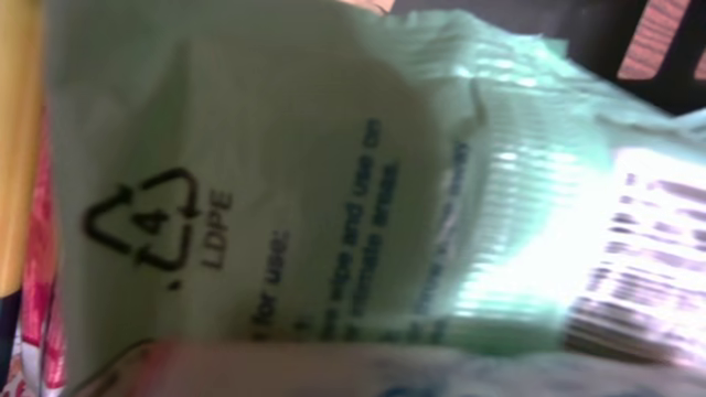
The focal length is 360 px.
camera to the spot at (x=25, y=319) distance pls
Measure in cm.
9.3 centimetres
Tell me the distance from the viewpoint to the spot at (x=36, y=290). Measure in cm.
8.9 centimetres
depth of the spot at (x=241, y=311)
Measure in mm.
94 millimetres
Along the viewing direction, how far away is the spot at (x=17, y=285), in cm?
9.0 centimetres
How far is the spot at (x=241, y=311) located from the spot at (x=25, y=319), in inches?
2.2 inches
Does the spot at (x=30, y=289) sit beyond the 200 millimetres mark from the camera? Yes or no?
No
